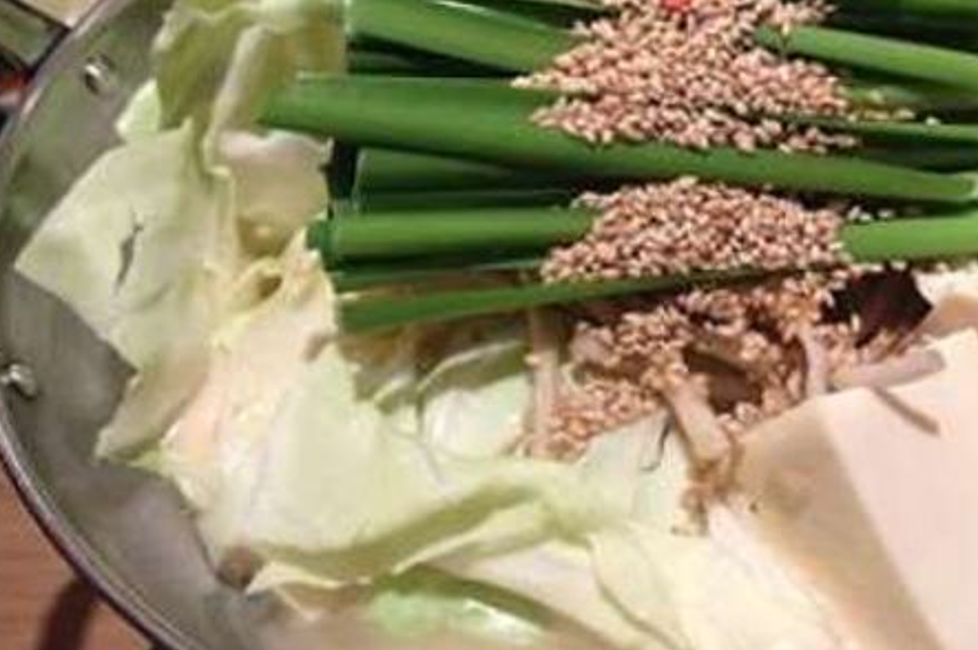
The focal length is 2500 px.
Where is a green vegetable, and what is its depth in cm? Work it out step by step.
Pixel: (580, 153)
Edges: (268, 107), (972, 193)
Span in the image = sqrt((972 - 268)^2 + (193 - 107)^2) = 709 px
True span ≈ 14.3 cm
Depth = focal length * true span / span in the image = 2500 * 14.3 / 709 = 50.4 cm
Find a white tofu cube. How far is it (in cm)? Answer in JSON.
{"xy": [928, 518], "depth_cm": 47.8}
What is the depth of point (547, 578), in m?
0.48
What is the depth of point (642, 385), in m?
0.51
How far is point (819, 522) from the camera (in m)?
0.48
